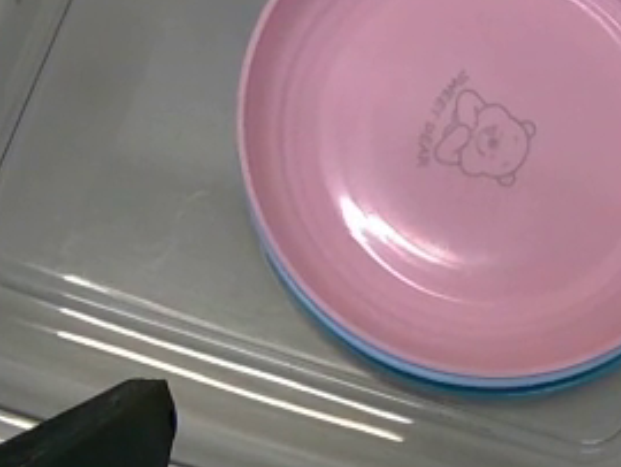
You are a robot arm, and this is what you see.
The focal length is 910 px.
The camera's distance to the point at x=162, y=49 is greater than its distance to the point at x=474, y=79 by 55mm.
